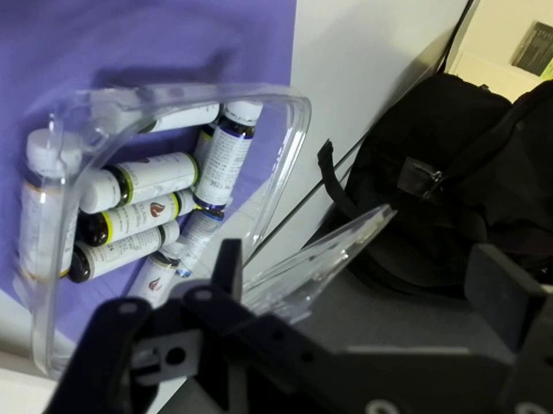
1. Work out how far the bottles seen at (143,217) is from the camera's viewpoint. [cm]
25.4
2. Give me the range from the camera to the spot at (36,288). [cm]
21.8
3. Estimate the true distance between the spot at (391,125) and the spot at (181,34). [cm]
51.2
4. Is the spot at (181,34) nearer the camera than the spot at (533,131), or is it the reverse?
spot at (181,34)
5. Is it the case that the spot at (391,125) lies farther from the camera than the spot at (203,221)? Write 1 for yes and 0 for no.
1
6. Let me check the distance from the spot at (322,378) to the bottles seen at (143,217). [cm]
19.8
